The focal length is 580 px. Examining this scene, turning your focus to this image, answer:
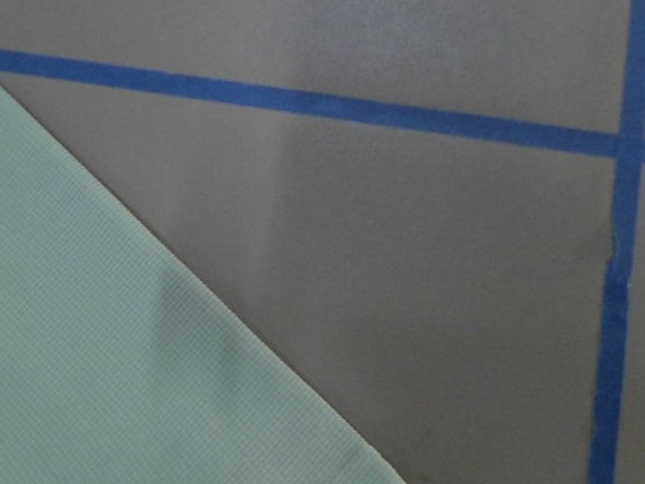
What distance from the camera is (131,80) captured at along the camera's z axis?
0.242m

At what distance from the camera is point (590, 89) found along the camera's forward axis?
238 millimetres

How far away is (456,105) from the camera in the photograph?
9.39 inches

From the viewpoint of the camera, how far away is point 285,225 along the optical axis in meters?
0.234

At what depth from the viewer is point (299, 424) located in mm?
225

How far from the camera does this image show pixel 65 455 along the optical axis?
224mm

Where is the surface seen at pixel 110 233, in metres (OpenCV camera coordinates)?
(-0.087, -0.004, 0.233)

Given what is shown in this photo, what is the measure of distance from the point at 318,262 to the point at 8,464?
14.5 centimetres

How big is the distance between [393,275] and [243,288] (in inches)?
2.36

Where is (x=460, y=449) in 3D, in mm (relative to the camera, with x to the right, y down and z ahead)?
(52, 78, 223)

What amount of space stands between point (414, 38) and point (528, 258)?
10.2 cm

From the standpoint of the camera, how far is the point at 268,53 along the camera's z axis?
0.242 m

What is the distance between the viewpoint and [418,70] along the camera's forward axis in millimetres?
240

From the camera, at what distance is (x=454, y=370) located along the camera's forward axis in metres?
0.226

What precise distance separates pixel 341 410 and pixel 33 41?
20.3cm

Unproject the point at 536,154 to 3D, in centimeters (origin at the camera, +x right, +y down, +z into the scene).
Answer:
(8.6, -3.5, 23.6)

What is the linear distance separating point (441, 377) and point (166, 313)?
0.111 metres

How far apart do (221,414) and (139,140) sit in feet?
0.382
